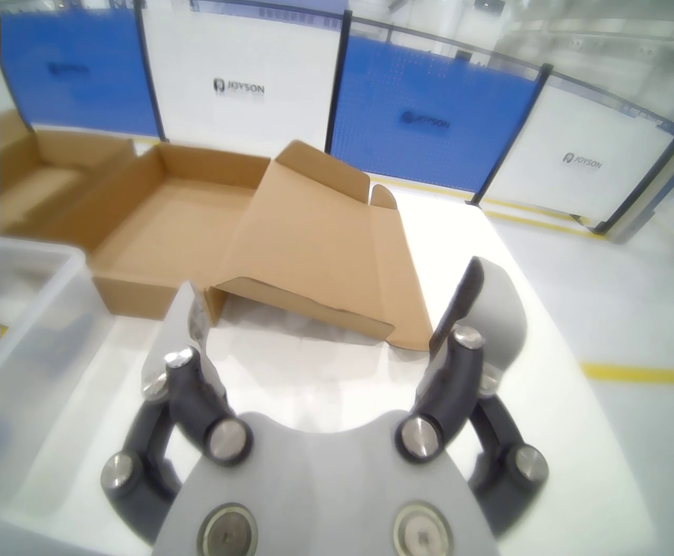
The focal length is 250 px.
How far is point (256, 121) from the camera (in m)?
2.11
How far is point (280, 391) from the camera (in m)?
0.25
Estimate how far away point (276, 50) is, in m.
1.77
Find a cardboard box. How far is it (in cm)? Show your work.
Pixel: (288, 232)
Opposite edges: (66, 210), (409, 251)
Size in the image = √((409 - 66)² + (251 - 210)²) = 345 px
True size ≈ 49.0 cm
Depth = focal length · true size / size in the image = 250 · 49.0 / 345 = 35.5 cm
